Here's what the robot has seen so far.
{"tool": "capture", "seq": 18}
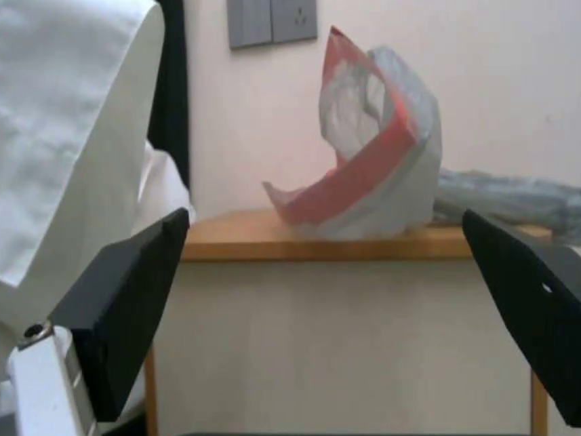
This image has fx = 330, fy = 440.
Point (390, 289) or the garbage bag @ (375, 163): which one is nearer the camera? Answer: garbage bag @ (375, 163)
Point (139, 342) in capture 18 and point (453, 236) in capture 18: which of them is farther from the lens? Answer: point (453, 236) in capture 18
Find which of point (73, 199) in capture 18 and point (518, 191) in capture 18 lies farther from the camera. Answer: point (518, 191) in capture 18
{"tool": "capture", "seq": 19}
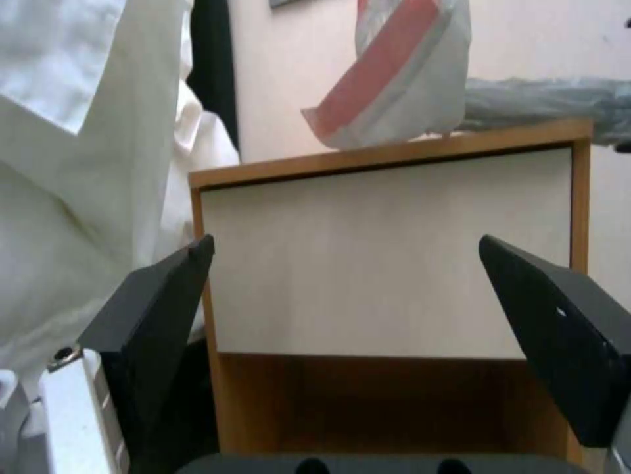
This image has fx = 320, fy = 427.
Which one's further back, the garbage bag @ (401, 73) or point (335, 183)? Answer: point (335, 183)
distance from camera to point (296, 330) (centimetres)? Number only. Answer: 35.6
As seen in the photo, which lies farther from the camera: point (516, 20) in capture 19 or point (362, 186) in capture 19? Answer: point (516, 20) in capture 19
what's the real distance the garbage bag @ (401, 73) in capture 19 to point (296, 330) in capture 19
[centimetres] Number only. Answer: 22.4
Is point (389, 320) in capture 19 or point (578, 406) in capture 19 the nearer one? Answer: point (578, 406) in capture 19
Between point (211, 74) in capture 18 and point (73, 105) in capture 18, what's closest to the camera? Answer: point (73, 105) in capture 18
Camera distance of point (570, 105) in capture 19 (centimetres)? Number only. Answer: 29.1
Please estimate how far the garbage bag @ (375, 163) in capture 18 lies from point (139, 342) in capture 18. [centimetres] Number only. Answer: 16.5
